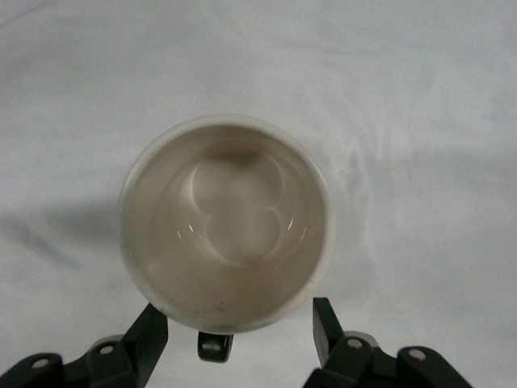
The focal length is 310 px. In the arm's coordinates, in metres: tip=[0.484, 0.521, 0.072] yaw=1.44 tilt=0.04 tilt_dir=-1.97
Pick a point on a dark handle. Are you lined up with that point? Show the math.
Dark handle: at (216, 345)
Going straight down, the gripper lands at: (239, 309)
Gap right in the picture ~ -0.013 m
Gap up in the picture ~ -0.022 m
Picture right, in the arm's axes = (cos(yaw), sin(yaw)) = (cos(1.44), sin(1.44)) = (0.130, 0.991)
Picture up, in the arm's axes = (-sin(yaw), cos(yaw)) = (-0.991, 0.130)
Move = gap right * picture right + gap up * picture up = -0.013 * (0.130, 0.991) + (-0.022) * (-0.991, 0.130) = (0.020, -0.016) m
New position = tip + move = (0.484, 0.521) + (0.020, -0.016) = (0.504, 0.505) m
Distance to move = sqrt(0.020**2 + (-0.016)**2) = 0.026 m
Lined up (within 0.02 m)? 0.026 >= 0.02, so no
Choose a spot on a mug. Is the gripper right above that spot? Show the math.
Mug: at (226, 218)
Going straight down, the gripper lands at: (239, 309)
Gap right in the picture ~ -0.011 m
Gap up in the picture ~ 0.042 m
Picture right, in the arm's axes = (cos(yaw), sin(yaw)) = (cos(1.44), sin(1.44)) = (0.130, 0.991)
Picture up, in the arm's axes = (-sin(yaw), cos(yaw)) = (-0.991, 0.130)
Move = gap right * picture right + gap up * picture up = -0.011 * (0.130, 0.991) + 0.042 * (-0.991, 0.130) = (-0.043, -0.005) m
New position = tip + move = (0.484, 0.521) + (-0.043, -0.005) = (0.441, 0.516) m
Distance to move = sqrt((-0.043)**2 + (-0.005)**2) = 0.043 m
Lined up (within 0.02 m)? 0.043 >= 0.02, so no
